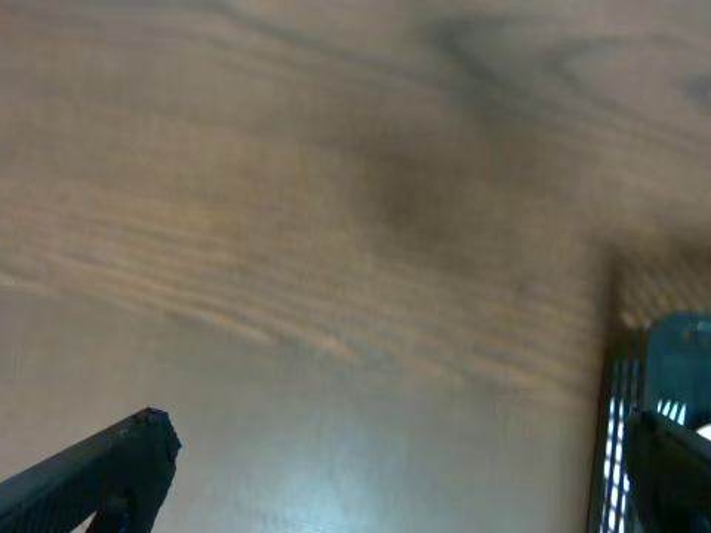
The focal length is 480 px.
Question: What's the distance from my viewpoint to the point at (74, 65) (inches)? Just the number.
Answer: 15.0

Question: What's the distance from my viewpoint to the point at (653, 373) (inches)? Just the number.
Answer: 9.1

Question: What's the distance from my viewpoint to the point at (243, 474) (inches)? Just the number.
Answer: 12.4

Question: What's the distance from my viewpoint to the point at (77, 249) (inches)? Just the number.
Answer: 13.9

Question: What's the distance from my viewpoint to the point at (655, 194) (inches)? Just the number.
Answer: 12.9

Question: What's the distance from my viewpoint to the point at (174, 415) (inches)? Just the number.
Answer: 12.9

